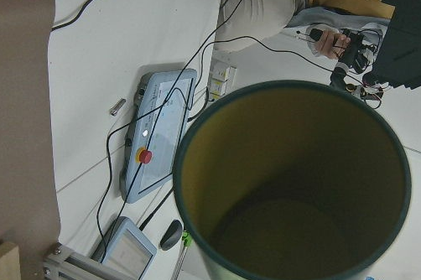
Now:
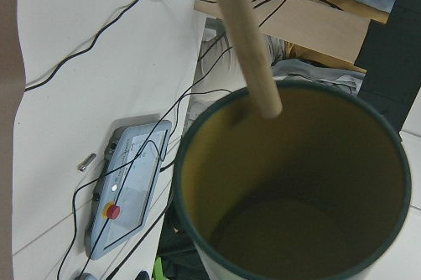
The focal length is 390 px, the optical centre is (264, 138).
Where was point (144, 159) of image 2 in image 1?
[172, 107]
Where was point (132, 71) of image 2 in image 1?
[155, 16]
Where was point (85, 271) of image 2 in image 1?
[122, 214]
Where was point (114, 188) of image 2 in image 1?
[145, 133]
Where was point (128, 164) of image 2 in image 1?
[157, 110]
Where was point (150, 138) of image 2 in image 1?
[176, 86]
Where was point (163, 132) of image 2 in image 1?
[188, 80]
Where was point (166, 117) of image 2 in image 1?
[190, 65]
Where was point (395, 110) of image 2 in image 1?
out of view
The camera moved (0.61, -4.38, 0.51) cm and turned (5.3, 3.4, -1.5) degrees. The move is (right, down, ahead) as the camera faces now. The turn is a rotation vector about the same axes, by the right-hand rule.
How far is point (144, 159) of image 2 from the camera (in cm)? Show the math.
In image 1: (172, 107)
Lens distortion: small
With the camera's turn undone = (172, 107) rotated by (-5.3, -3.4, 1.5) degrees = (148, 140)
Disparity in y = 140 - 159 = -19 px
Pixels from centre = 140 - 138 = 2 px
Depth = (focal length * move down - pixels from centre * move ahead) / disparity = (390 * (-4.38) - 2 * 0.51) / (-19) = (-1708.2 - 1.02) / (-19) = -1709.22 / (-19) = 90.0 cm
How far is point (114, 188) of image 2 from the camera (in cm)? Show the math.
In image 1: (145, 133)
Lens distortion: small
With the camera's turn undone = (145, 133) rotated by (-5.3, -3.4, 1.5) degrees = (119, 166)
Disparity in y = 166 - 188 = -22 px
Pixels from centre = 166 - 138 = 28 px
Depth = (focal length * move down - pixels from centre * move ahead) / disparity = (390 * (-4.38) - 28 * 0.51) / (-22) = (-1708.2 - 14.28) / (-22) = -1722.48 / (-22) = 78.3 cm
